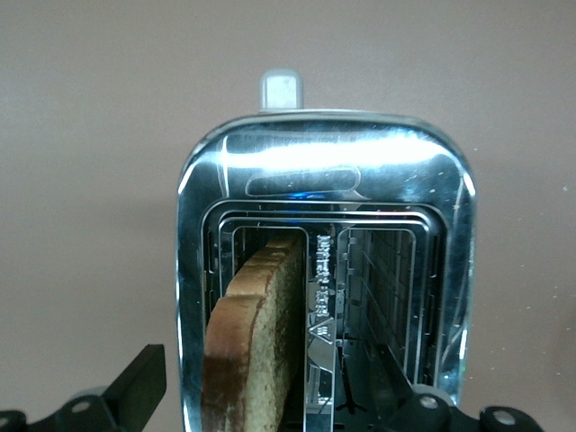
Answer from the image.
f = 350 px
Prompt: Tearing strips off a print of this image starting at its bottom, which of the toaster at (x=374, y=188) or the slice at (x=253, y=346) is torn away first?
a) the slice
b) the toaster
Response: a) the slice

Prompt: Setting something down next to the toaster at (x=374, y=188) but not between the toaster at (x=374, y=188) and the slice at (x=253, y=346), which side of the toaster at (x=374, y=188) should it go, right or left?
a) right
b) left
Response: a) right

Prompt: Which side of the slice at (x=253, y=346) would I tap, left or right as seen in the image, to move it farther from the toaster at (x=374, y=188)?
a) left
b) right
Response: b) right

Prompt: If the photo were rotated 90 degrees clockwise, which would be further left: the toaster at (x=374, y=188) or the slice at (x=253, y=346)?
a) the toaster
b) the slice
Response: b) the slice

